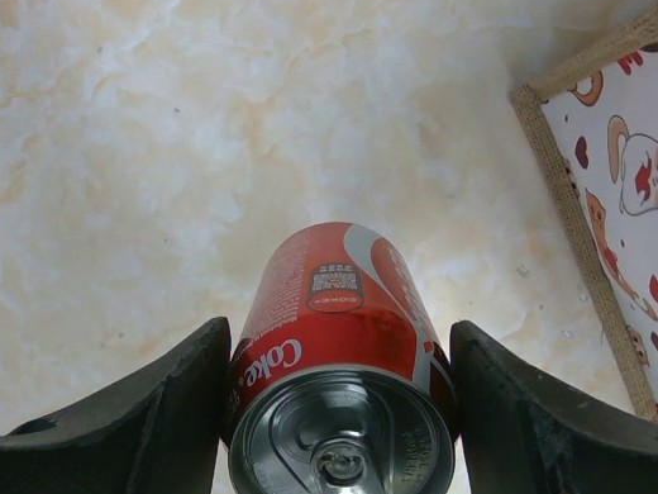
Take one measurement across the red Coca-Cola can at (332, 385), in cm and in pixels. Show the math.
True size ≈ 5.6 cm
Endpoints: (227, 385), (453, 385)
Apparent size = 453 − 227 = 226 px
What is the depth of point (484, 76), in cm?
28.2
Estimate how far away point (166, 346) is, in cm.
31.2
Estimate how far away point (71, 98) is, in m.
0.298
